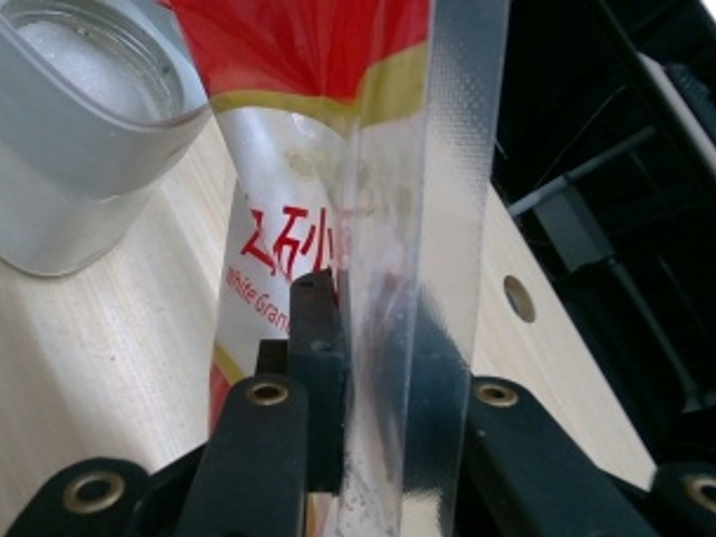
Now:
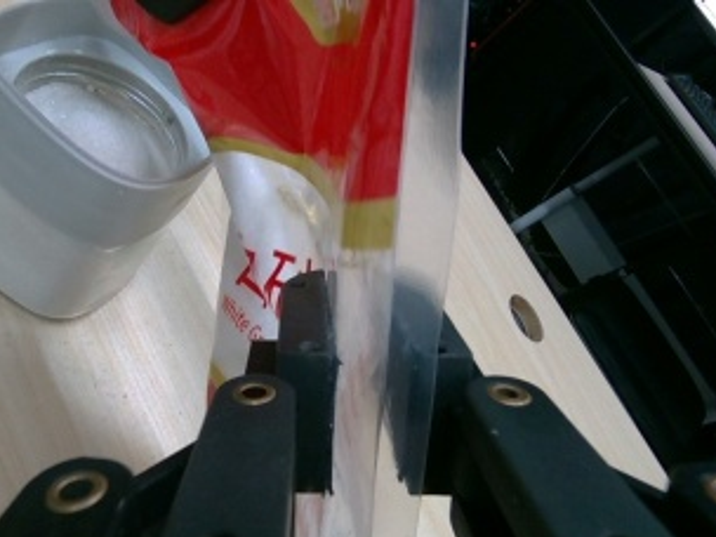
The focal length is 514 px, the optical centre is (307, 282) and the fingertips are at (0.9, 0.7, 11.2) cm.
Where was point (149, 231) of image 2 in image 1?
[142, 183]
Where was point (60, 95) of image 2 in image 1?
[48, 34]
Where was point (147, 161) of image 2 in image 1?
[140, 108]
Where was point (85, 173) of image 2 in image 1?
[76, 110]
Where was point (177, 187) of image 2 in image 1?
[173, 133]
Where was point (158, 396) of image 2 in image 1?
[147, 360]
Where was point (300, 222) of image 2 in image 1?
[310, 182]
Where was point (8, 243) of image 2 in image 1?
out of view
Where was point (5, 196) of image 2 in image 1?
out of view
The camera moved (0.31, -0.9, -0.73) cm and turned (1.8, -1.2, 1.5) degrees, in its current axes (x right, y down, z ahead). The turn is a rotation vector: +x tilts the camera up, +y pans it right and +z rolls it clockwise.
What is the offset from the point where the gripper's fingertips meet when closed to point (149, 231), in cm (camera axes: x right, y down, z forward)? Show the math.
In image 1: (142, 183)
Lens distortion: small
With the camera's turn undone = (142, 183) rotated by (-1.8, 1.2, -1.5) degrees = (152, 204)
Shift in y = 204 - 231 = -27 px
Pixels from centre = 204 - 282 = -78 px
Depth = (focal length * move down - pixels from centre * move ahead) / shift = (514 * (-0.9) - (-78) * (-0.73)) / (-27) = (-462.6 - 56.94) / (-27) = -519.54 / (-27) = 19.2 cm
Right of the camera = (x - centre x) * depth / focal length = (149 - 307) * 19.2 / 514 = -5.9 cm
Down from the camera = (y - centre y) * depth / focal length = (231 - 282) * 19.2 / 514 = -1.9 cm
From the fingertips = (right, down, depth) - fingertips = (-5.9, -1.9, 19.2) - (0.9, 0.7, 11.2) = (-6.8, -2.6, 8.0) cm
Would closing now pinch that exact spot? no
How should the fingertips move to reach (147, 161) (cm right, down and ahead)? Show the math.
In image 1: (140, 108)
Lens distortion: small
With the camera's turn undone = (140, 108) rotated by (-1.8, 1.2, -1.5) degrees = (149, 131)
Shift in y = 131 - 161 = -30 px
Pixels from centre = 131 - 282 = -151 px
Depth = (focal length * move down - pixels from centre * move ahead) / shift = (514 * (-0.9) - (-151) * (-0.73)) / (-30) = (-462.6 - 110.23) / (-30) = -572.83 / (-30) = 19.1 cm
Right of the camera = (x - centre x) * depth / focal length = (147 - 307) * 19.1 / 514 = -5.9 cm
Down from the camera = (y - centre y) * depth / focal length = (161 - 282) * 19.1 / 514 = -4.5 cm
From the fingertips = (right, down, depth) - fingertips = (-5.9, -4.5, 19.1) - (0.9, 0.7, 11.2) = (-6.8, -5.2, 7.9) cm
Would closing now pinch that exact spot? no
